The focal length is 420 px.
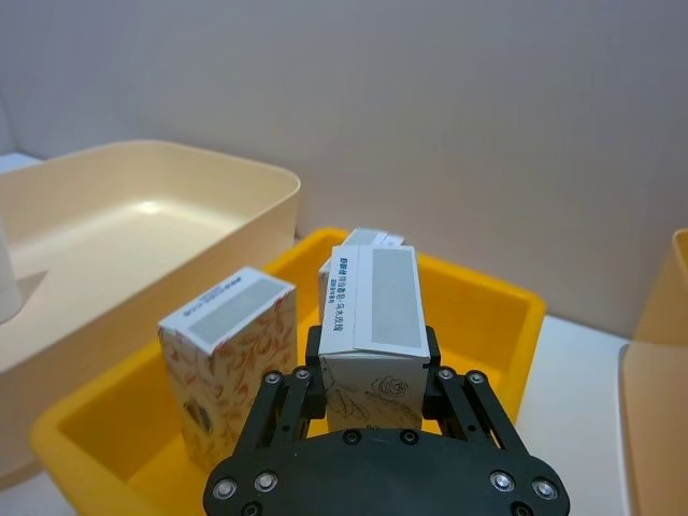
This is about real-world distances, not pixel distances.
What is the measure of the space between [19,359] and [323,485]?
0.562 ft

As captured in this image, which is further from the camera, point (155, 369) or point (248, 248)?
point (248, 248)

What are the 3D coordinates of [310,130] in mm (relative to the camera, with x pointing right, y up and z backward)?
(-36, 126, -419)

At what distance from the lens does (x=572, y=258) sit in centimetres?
36.1

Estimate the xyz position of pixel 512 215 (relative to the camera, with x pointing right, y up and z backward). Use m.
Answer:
(0.145, 0.037, -0.368)

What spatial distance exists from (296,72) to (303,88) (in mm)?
16

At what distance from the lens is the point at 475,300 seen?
30.2cm

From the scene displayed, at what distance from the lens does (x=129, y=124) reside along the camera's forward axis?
1.753 ft

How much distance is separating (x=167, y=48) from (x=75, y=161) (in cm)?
15.6

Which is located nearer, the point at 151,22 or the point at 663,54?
the point at 663,54

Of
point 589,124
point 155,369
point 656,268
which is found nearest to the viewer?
point 155,369

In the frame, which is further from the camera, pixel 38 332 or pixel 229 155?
pixel 229 155

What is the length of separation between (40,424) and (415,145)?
327 mm

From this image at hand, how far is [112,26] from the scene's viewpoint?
47.5 centimetres

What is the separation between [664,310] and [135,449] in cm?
31.9

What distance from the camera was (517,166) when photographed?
1.141ft

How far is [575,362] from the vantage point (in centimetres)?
33.8

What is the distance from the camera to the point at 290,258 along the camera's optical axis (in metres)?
0.308

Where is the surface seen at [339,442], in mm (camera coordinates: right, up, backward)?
(-2, -52, -118)

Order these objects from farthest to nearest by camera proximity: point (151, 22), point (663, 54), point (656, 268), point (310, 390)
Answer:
point (151, 22), point (656, 268), point (663, 54), point (310, 390)

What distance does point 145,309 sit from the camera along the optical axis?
0.255 m

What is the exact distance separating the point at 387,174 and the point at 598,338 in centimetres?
23.7

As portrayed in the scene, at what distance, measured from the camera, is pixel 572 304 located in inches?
14.91
